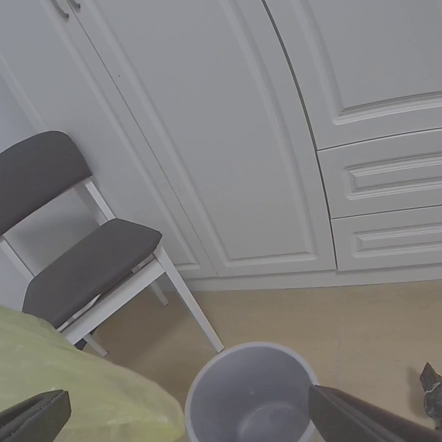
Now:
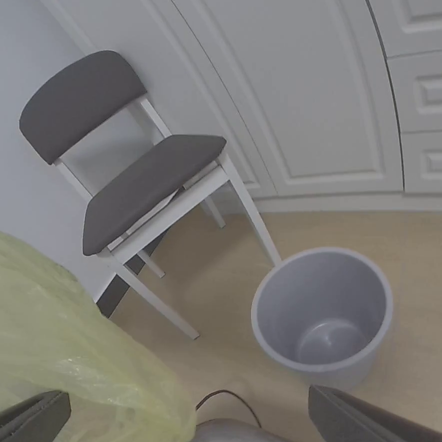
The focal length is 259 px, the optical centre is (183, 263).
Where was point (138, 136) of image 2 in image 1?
[83, 217]
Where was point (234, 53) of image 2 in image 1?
[174, 145]
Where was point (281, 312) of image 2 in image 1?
[217, 402]
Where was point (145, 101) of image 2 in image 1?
[90, 183]
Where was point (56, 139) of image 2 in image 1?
[1, 216]
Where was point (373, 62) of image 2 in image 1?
[304, 155]
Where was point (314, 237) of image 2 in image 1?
[253, 317]
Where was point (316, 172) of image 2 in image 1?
[252, 255]
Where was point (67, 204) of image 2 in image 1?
[10, 279]
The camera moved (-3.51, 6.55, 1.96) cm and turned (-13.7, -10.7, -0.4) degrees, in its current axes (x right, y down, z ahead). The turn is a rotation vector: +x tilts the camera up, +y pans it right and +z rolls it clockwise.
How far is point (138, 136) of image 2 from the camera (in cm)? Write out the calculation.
In image 1: (83, 217)
Lens distortion: too large to triangulate
Depth by eye ≈ 111.5 cm
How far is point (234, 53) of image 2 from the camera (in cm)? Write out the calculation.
In image 1: (174, 145)
Lens distortion: too large to triangulate
Depth by eye ≈ 52.7 cm
